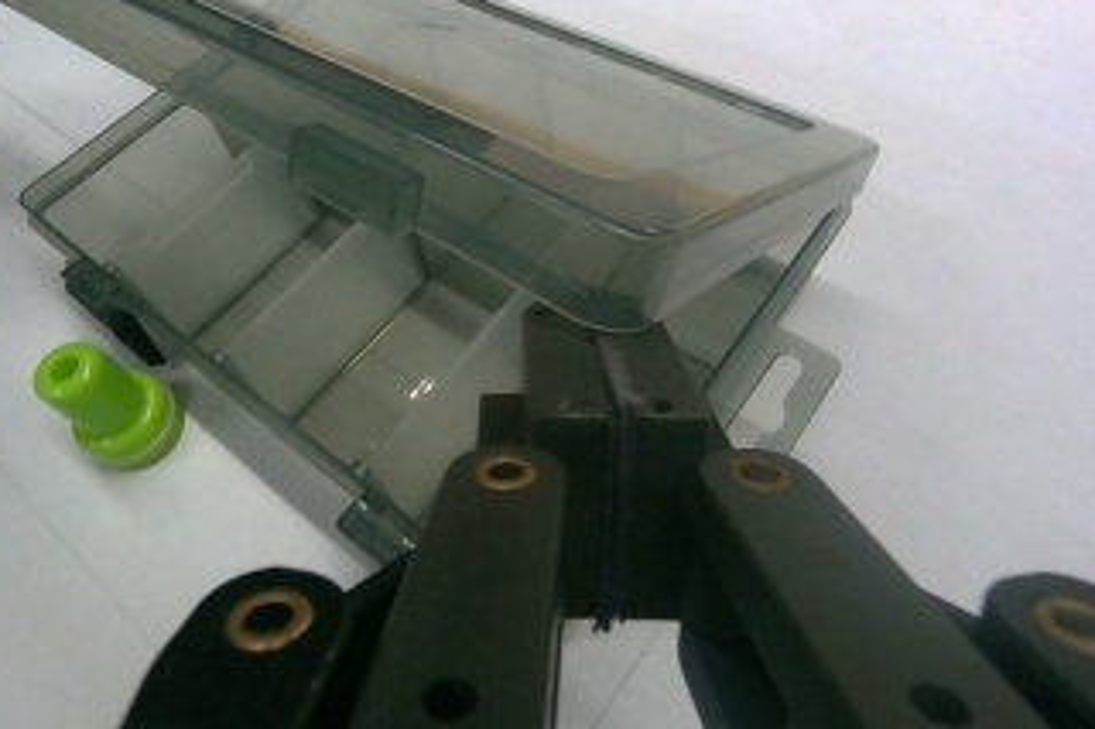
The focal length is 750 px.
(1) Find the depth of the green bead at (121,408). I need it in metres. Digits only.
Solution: 0.196
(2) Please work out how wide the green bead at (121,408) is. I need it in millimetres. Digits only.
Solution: 21
